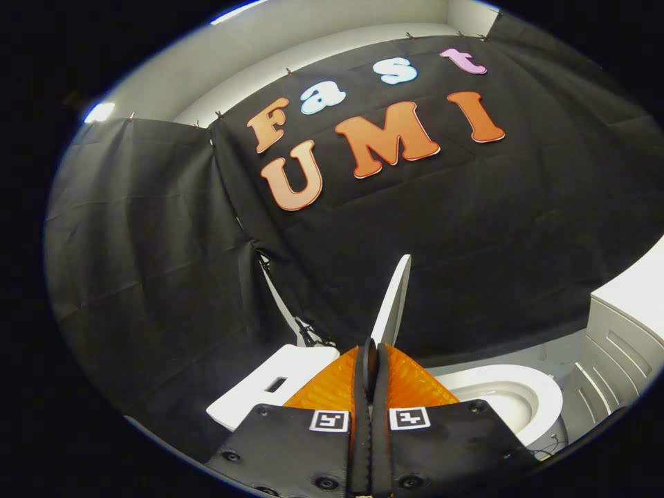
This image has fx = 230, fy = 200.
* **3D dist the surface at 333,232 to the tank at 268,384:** 74.4 cm
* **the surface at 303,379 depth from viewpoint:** 34.8 cm
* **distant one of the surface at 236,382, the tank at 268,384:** The surface at 236,382
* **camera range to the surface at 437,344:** 91.4 cm
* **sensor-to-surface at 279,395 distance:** 31.2 cm
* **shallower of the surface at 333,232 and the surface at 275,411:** The surface at 275,411
